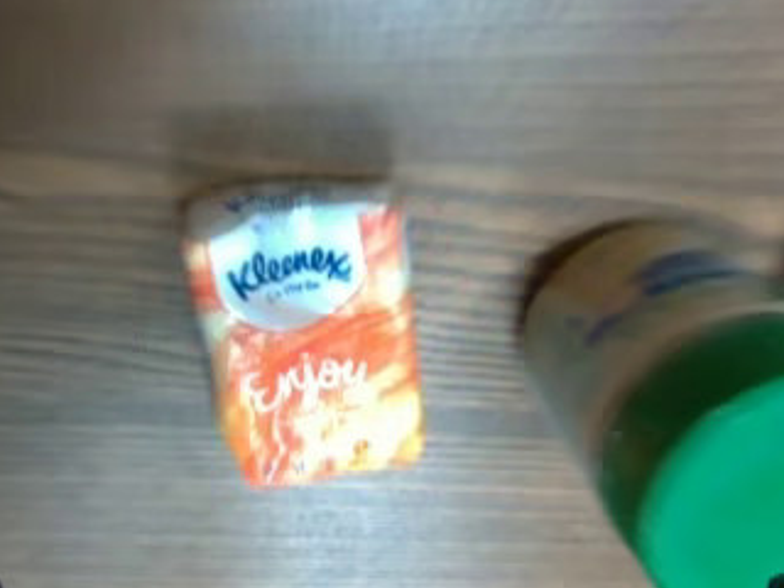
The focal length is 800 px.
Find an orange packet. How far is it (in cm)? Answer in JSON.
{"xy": [295, 246], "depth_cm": 17.9}
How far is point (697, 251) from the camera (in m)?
0.20
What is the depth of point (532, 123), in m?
0.20
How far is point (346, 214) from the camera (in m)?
0.18
